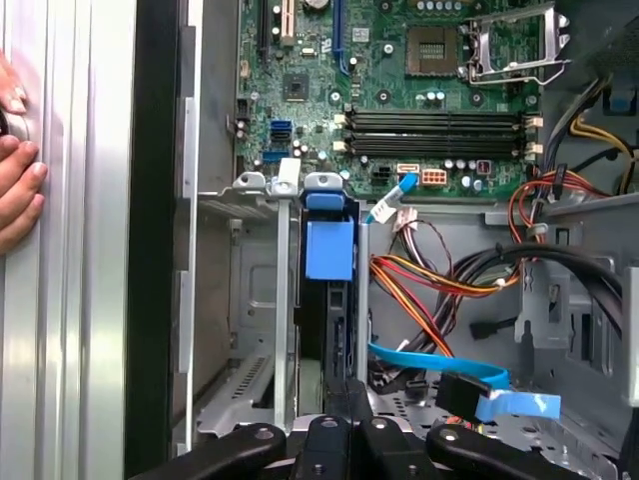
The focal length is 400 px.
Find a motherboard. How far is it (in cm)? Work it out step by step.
Pixel: (357, 89)
Edge pixels: (237, 100), (538, 100)
Span in the image = 538 - 237 = 301 px
True span ≈ 24.0 cm
Depth = focal length * true span / span in the image = 400 * 24.0 / 301 = 31.9 cm
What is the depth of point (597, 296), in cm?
21.9
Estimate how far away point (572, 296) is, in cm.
27.8
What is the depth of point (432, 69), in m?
0.316
